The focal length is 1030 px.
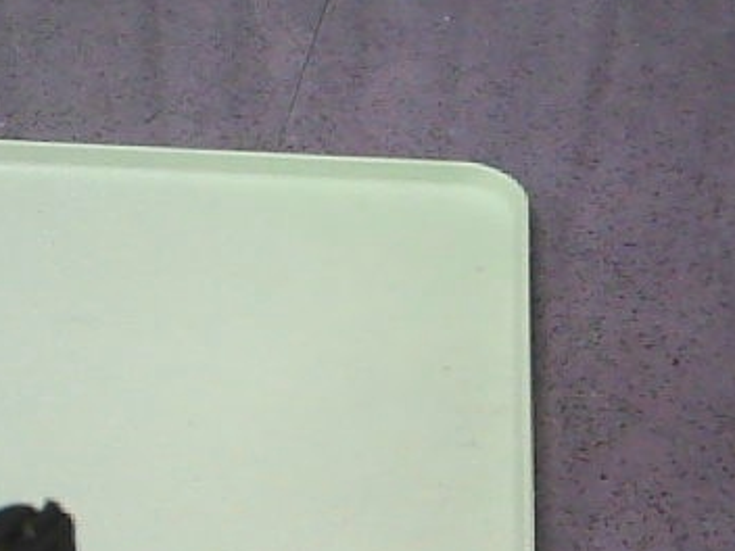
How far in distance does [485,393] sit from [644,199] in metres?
0.160

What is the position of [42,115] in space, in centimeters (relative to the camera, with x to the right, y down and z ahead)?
(-17.5, -8.6, 56.2)

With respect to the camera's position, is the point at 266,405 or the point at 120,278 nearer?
the point at 266,405

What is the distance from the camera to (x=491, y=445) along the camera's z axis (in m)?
0.367

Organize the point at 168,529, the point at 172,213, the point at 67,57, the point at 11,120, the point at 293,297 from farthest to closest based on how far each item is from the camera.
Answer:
the point at 67,57
the point at 11,120
the point at 172,213
the point at 293,297
the point at 168,529

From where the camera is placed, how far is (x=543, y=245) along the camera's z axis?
0.465m

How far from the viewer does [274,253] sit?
0.455 m

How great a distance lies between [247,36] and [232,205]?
0.192 meters

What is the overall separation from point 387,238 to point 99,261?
0.127m

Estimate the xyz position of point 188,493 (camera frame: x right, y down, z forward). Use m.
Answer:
(-0.061, 0.075, 0.353)

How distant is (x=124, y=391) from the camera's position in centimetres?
39.0

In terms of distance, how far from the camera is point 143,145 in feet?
1.757

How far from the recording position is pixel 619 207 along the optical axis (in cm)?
48.8

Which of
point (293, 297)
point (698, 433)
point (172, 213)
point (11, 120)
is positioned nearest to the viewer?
point (698, 433)

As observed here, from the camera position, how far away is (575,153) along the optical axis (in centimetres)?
52.6

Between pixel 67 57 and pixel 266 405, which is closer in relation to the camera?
pixel 266 405

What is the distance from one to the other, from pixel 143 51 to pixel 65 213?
0.181m

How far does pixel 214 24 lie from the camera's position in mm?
653

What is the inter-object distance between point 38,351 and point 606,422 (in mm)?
220

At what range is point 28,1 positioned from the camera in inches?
26.81

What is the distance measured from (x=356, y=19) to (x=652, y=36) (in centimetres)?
18.4

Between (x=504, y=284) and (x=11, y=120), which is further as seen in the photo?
(x=11, y=120)

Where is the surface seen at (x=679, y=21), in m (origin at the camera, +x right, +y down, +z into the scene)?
(0.196, -0.159, 0.648)
